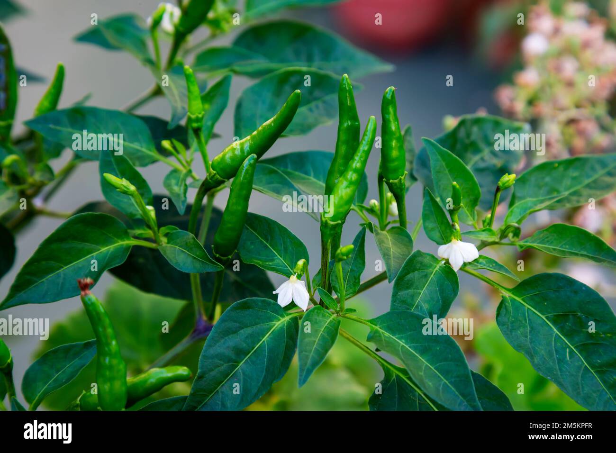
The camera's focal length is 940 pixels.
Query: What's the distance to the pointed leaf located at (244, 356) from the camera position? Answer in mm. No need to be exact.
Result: approx. 318 mm
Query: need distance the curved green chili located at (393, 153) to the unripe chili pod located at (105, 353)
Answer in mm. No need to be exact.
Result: approx. 122 mm
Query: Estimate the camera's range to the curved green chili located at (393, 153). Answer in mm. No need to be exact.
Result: approx. 333 mm
